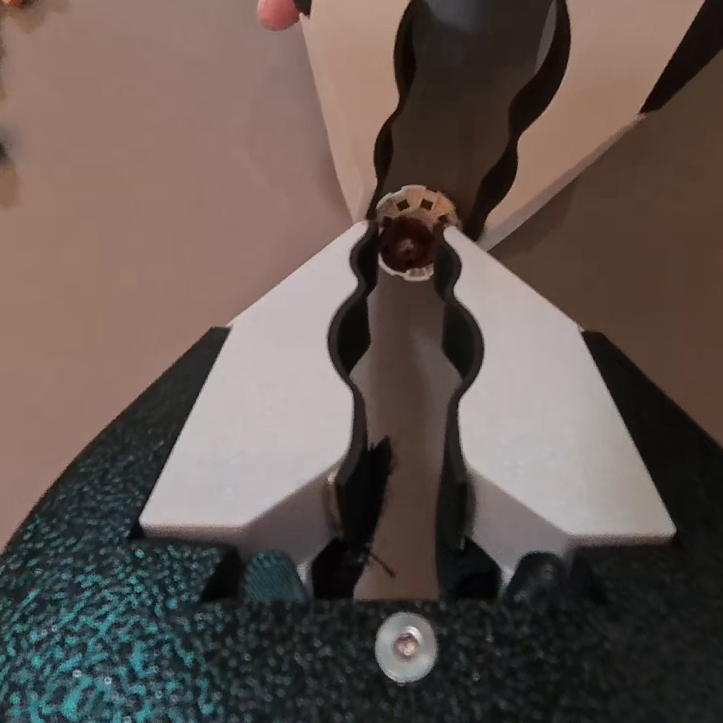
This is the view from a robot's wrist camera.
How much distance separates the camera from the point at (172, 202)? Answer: It's roughly 16 centimetres from the lens.
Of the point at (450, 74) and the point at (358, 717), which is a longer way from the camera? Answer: The more distant is the point at (450, 74).
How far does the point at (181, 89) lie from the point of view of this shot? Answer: Around 15 centimetres.
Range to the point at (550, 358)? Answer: Its depth is about 9 centimetres.
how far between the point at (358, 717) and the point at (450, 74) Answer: Somewhere around 15 centimetres.
